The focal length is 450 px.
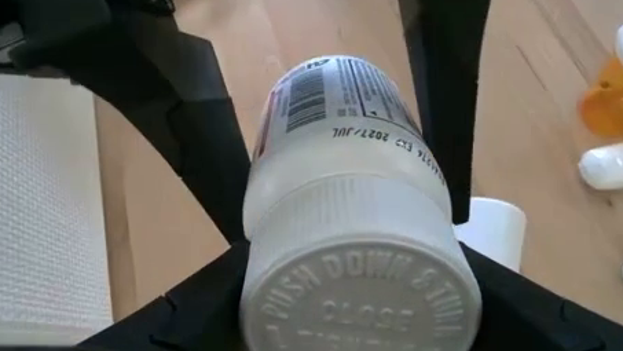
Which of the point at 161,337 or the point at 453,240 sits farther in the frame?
the point at 453,240

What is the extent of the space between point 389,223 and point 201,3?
14.26 inches

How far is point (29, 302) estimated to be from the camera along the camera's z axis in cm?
20.2

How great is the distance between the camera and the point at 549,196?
0.28 metres

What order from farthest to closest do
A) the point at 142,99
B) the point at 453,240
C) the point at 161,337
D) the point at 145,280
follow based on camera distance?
the point at 145,280, the point at 142,99, the point at 453,240, the point at 161,337

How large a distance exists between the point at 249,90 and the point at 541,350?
0.30 metres

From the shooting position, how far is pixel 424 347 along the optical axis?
0.08 meters

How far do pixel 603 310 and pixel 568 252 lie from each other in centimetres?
3.5

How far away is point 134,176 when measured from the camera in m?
0.32

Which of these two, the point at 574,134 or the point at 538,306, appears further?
the point at 574,134

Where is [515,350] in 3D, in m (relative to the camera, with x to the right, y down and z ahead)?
(0.033, 0.028, 0.072)

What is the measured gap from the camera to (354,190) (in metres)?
0.08

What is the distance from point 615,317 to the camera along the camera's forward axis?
248 millimetres

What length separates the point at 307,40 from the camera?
1.157 ft

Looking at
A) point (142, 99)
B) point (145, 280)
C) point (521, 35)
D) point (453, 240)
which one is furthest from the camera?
point (521, 35)

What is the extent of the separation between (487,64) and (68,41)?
291mm

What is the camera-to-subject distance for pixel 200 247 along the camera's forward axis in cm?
29.6

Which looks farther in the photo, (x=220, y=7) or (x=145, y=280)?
(x=220, y=7)

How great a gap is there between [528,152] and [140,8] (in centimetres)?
26.1

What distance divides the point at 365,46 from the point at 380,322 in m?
0.29

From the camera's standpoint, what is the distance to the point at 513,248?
0.24m

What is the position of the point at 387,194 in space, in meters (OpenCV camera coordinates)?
(0.014, 0.004, 0.084)

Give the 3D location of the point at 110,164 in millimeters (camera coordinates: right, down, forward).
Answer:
(-152, -8, 331)
